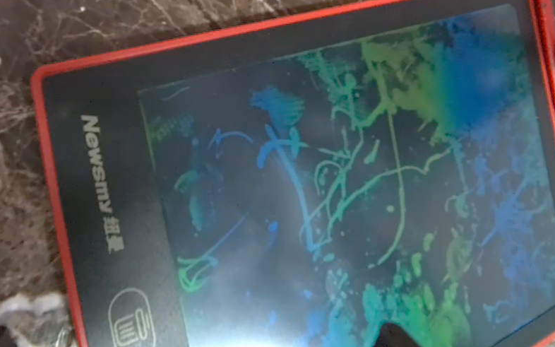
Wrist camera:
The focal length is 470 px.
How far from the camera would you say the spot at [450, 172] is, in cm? 19.8 cm.
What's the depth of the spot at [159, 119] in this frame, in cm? 13.5 cm.
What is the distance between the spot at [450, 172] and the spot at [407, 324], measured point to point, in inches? 2.1 in.
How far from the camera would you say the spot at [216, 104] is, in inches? 5.7 in.
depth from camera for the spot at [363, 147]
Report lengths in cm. 17.5 cm.
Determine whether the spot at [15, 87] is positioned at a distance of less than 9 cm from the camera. No.
